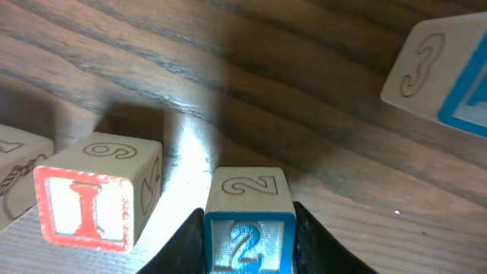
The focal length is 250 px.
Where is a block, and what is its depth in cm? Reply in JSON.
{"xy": [99, 179], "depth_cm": 7.3}
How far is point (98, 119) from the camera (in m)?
0.098
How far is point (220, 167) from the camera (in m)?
0.104
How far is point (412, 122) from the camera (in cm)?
9.8
